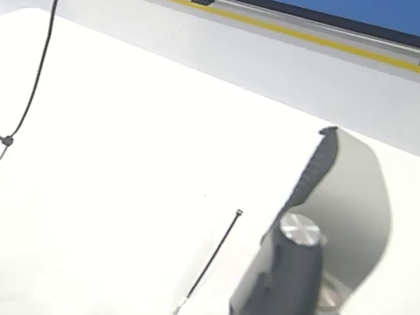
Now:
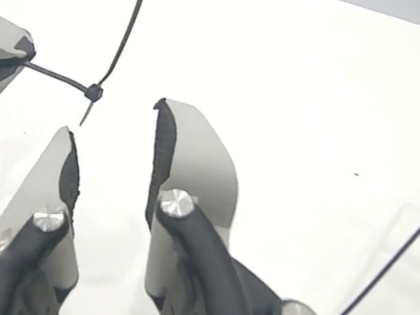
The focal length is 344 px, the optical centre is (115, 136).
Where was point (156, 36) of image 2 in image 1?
[60, 95]
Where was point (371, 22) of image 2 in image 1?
[217, 87]
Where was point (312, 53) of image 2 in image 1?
[178, 109]
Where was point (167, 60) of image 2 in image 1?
[69, 115]
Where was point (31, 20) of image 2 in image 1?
out of view
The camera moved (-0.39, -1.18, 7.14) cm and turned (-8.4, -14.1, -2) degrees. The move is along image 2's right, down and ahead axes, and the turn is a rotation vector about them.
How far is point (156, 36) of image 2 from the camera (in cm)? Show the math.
Match in image 1: (60, 95)
Lens distortion: small
With the camera's turn undone = (60, 95) rotated by (8.4, 14.1, 2) degrees = (147, 42)
Parallax in x = 147 - 156 = -9 px, too small to triangulate
Estimated depth ≈ 40.2 cm
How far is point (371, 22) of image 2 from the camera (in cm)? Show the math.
Match in image 1: (217, 87)
Lens distortion: small
With the camera's turn undone = (217, 87) rotated by (8.4, 14.1, 2) degrees = (327, 31)
Parallax in x = 327 - 371 = -44 px
Pixels from centre = 327 - 115 = 212 px
Depth = (focal length * move right - pixels from centre * move ahead) / parallax = (344 * (-0.39) - 212 * 7.14) / (-44) = (-134.16 - 1513.68) / (-44) = -1647.84 / (-44) = 37.5 cm
